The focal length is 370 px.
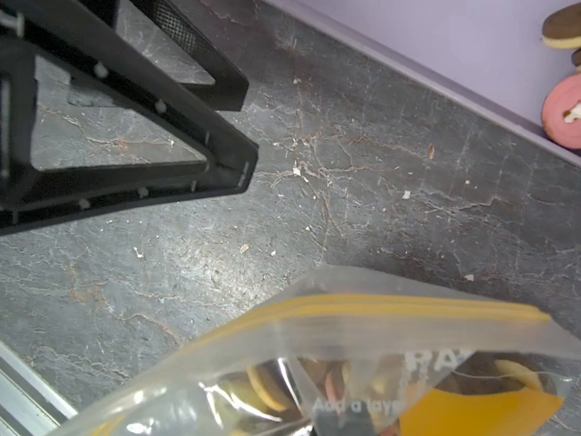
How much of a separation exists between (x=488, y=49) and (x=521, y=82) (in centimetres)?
2.3

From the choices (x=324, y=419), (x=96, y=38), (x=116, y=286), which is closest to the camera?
(x=324, y=419)

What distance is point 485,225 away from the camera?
0.598 feet

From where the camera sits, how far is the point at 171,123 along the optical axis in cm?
11.8

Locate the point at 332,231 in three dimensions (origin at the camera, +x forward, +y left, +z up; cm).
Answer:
(21.0, -2.6, -0.8)

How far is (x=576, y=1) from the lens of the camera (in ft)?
0.54

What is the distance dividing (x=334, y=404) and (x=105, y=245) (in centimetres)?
22.8

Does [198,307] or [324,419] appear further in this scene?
[198,307]

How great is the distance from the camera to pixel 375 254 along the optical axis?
0.663 feet

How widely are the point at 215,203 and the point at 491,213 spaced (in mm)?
160

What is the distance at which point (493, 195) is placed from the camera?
7.13 inches

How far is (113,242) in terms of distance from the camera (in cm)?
26.1

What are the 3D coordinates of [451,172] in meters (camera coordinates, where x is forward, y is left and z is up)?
(0.188, -0.087, 0.023)

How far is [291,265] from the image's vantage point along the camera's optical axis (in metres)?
0.22

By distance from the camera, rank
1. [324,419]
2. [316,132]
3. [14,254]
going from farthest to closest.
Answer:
1. [14,254]
2. [316,132]
3. [324,419]

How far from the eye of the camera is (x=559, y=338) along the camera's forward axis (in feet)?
0.56

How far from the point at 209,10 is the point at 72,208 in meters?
0.16

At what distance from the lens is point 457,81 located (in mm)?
184

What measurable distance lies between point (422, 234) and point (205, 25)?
6.89 inches

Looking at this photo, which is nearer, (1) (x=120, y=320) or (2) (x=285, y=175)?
(2) (x=285, y=175)

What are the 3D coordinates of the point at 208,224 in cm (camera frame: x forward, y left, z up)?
(23.7, 4.9, -0.4)

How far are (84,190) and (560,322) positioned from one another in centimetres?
21.4

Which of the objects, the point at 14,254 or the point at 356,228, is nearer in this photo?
the point at 356,228
